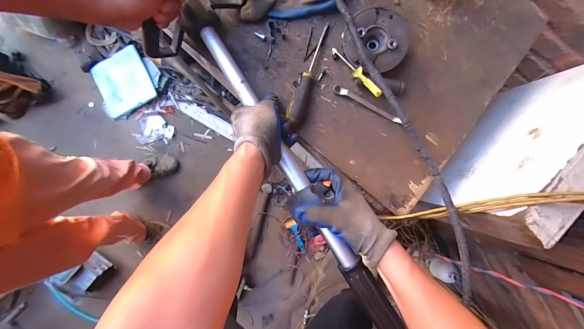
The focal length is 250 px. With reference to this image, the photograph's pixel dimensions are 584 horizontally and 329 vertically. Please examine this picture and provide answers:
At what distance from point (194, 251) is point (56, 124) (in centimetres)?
145.7

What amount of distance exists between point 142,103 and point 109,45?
0.327 metres

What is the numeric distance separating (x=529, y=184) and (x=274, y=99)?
38.0cm

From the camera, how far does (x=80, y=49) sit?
122.0cm

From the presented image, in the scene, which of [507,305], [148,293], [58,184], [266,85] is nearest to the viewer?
[148,293]

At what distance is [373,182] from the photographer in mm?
414

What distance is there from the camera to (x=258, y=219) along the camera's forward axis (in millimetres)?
1207

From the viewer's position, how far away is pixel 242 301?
1.188 m

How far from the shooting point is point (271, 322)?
118.6 cm

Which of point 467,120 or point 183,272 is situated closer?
point 183,272

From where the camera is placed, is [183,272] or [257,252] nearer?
[183,272]

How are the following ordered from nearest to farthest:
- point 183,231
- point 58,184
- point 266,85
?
point 183,231 → point 266,85 → point 58,184

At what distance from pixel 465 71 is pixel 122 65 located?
1.360 meters

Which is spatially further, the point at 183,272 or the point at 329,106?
the point at 329,106

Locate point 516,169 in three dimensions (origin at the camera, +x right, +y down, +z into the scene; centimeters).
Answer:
(34.3, 0.8, 38.7)

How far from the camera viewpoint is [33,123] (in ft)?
3.890

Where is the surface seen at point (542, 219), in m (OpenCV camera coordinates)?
(0.318, 0.070, 0.321)

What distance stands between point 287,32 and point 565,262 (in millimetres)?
836

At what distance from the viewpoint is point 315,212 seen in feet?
1.080

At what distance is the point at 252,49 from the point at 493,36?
1.428 feet

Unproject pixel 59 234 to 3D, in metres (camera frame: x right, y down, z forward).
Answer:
(-0.633, 0.191, 0.690)

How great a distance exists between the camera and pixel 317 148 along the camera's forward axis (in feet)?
1.394

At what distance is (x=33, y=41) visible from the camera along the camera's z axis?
4.146 feet
